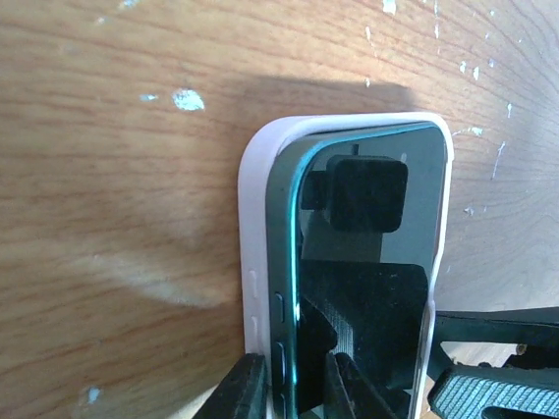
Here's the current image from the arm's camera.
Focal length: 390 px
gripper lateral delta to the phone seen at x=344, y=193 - Right by 1 cm.
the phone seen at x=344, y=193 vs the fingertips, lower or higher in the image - Higher.
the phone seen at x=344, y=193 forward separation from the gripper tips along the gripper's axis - 1 cm.
